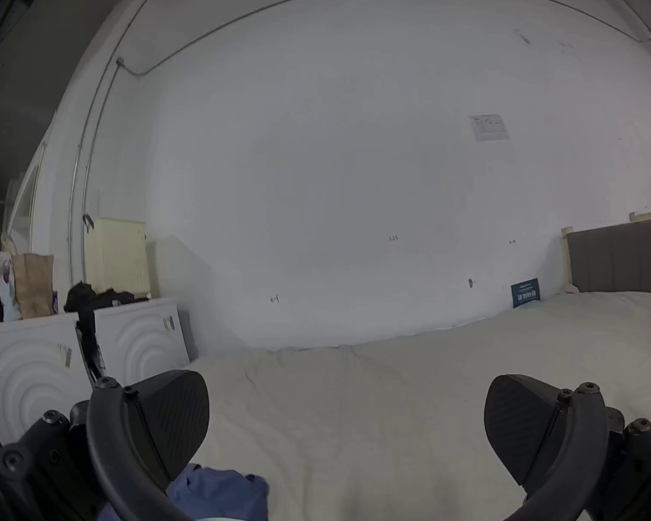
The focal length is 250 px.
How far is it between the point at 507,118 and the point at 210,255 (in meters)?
1.907

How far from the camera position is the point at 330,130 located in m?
1.204

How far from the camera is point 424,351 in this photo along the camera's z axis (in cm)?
81.0

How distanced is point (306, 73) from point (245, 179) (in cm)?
76.3

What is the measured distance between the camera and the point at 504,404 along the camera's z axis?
0.206 feet

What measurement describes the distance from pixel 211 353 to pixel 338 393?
1044 millimetres

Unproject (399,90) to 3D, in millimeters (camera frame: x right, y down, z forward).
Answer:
(392, -949, 1118)

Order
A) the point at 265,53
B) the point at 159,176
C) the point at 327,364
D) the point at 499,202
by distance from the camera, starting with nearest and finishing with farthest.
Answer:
1. the point at 327,364
2. the point at 499,202
3. the point at 265,53
4. the point at 159,176

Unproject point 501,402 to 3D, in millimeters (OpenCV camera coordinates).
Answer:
(62, 53, 65)

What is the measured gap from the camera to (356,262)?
1170mm

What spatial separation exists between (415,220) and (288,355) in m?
0.858

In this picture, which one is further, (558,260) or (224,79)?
(224,79)

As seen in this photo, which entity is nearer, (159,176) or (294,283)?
(294,283)

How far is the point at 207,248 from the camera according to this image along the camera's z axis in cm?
136.5

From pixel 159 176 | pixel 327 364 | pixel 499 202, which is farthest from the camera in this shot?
pixel 159 176

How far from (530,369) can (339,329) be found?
0.864m

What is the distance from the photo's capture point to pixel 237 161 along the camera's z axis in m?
1.325

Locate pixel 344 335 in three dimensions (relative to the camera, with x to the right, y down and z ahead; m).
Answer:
(0.088, 0.368, 1.174)

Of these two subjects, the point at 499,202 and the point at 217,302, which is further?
the point at 217,302

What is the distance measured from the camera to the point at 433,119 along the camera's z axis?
1.081 m

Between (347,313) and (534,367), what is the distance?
0.848 metres

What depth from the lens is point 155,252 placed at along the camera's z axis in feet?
4.841

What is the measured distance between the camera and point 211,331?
1.355m
